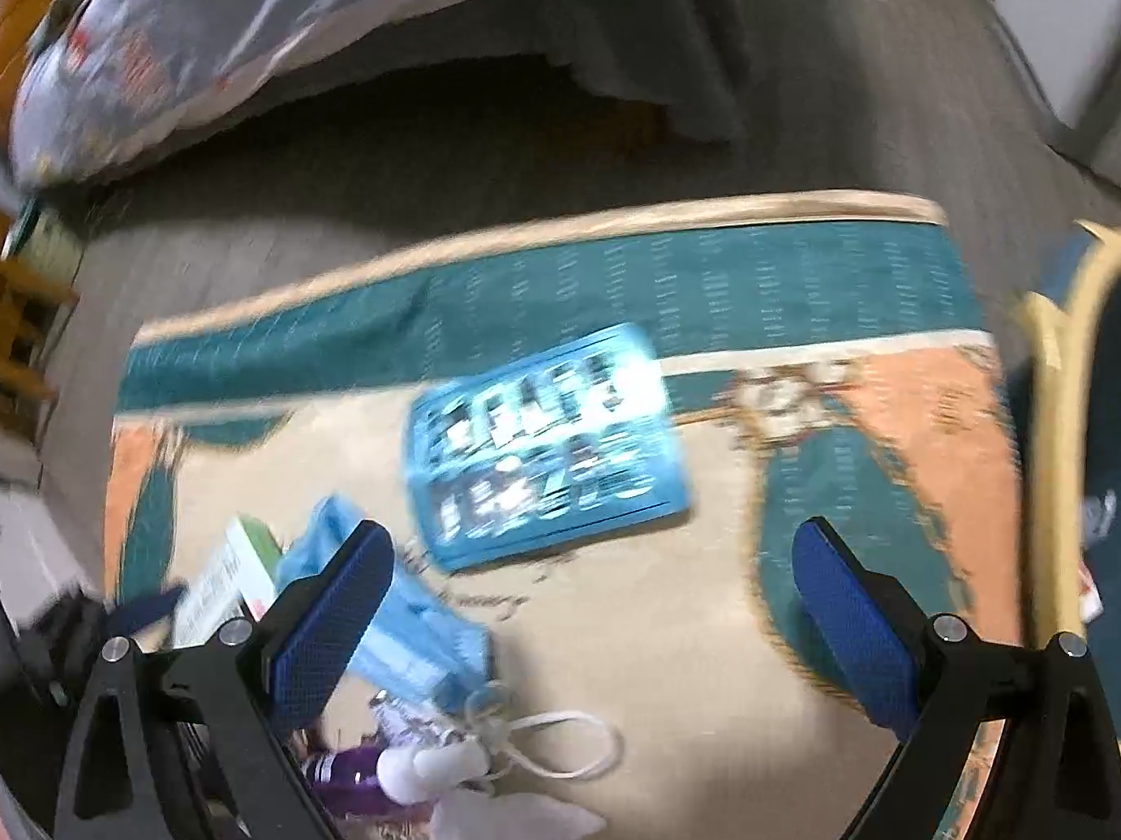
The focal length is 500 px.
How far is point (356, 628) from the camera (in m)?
0.087
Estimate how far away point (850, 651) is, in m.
0.077
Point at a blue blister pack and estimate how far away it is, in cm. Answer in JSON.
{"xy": [551, 452], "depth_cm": 16.5}
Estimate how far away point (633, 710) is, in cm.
14.3
